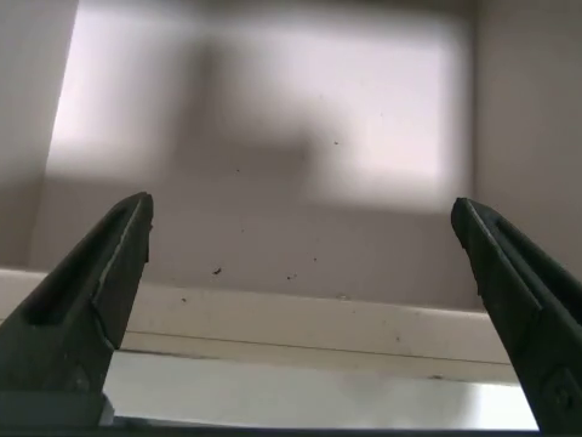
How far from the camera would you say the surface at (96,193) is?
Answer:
I'd say 34.7 cm.
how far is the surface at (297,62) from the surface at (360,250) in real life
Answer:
17.9 cm
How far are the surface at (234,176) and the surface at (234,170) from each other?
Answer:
Best guess: 0.6 cm.
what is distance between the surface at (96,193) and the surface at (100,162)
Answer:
Somewhere around 2.8 cm.
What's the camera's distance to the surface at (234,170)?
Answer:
Close to 36.0 cm.
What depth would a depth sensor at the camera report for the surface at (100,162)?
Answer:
I'd estimate 34.7 cm.
